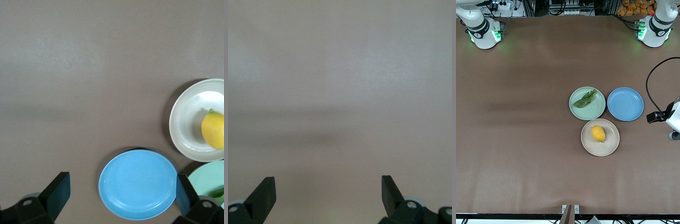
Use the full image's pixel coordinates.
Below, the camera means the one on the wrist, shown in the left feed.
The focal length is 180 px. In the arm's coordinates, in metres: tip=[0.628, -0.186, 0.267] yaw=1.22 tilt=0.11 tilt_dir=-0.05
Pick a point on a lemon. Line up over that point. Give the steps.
Lemon: at (217, 130)
Spot straight below the gripper: (126, 118)
Gap right in the picture ≈ 0.191 m
Gap up in the picture ≈ -0.018 m
Picture right, in the arm's axes = (cos(yaw), sin(yaw)) = (cos(1.22), sin(1.22)) = (0.344, 0.939)
Picture up, in the arm's axes = (-sin(yaw), cos(yaw)) = (-0.939, 0.344)
Move = gap right × picture right + gap up × picture up = 0.191 × (0.344, 0.939) + (-0.018) × (-0.939, 0.344) = (0.083, 0.173) m
New position = tip + move = (0.628, -0.186) + (0.083, 0.173) = (0.711, -0.013) m
Length of the move = √(0.083² + 0.173²) = 0.192 m
Lined up to begin with (within 0.02 m)? 0.192 ≥ 0.02, so no
